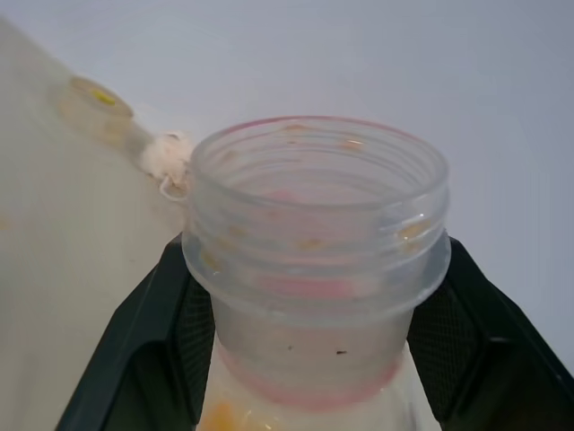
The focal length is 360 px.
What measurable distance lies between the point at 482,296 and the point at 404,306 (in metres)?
0.014

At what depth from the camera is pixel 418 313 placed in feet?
0.247

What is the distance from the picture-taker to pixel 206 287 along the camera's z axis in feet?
0.222

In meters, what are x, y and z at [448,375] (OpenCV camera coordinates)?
(0.032, 0.030, 0.067)

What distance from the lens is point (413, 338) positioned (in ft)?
0.254

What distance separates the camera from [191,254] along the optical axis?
7.1 cm

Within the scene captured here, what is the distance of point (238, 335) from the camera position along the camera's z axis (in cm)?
7.0

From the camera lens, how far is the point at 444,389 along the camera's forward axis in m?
0.068

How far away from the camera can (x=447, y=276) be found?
0.069 meters

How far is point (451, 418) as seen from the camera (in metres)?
0.067

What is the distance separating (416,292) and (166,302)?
46mm

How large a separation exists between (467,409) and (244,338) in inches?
1.70

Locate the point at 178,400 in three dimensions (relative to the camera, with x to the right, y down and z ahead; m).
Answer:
(-0.019, 0.034, 0.065)

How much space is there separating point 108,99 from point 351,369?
640 mm

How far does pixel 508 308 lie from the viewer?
0.063 m

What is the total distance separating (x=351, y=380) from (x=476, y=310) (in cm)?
3.1

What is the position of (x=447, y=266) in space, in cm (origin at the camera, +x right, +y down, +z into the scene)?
(3.3, 1.0, 7.0)
